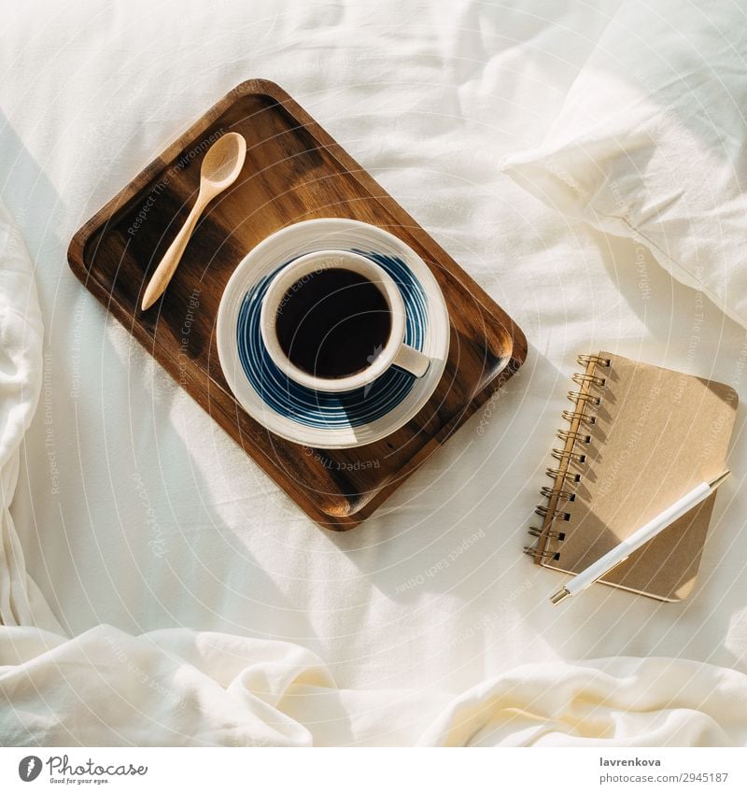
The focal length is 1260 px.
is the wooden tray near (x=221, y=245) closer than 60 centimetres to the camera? no
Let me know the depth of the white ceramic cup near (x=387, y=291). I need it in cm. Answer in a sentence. As far as I can tell, the white ceramic cup near (x=387, y=291) is 77.3 centimetres from the camera.
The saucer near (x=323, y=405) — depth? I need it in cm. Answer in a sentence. The range from the camera to the saucer near (x=323, y=405) is 78.5 centimetres.
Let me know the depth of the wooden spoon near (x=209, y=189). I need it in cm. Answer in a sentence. The estimated depth of the wooden spoon near (x=209, y=189) from the camera is 81.6 centimetres.
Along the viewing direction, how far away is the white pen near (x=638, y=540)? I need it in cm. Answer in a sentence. Seen from the camera, the white pen near (x=638, y=540) lies at a depth of 81.4 centimetres.
